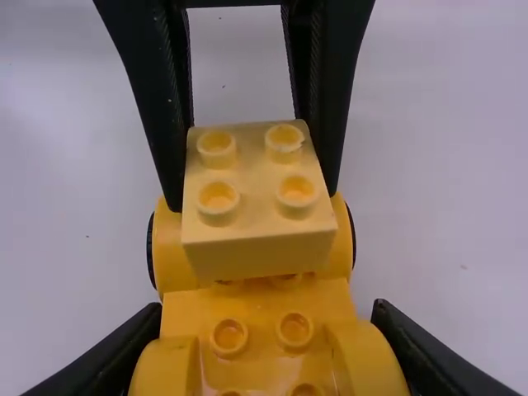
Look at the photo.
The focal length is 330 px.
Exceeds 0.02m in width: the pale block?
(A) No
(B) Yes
B

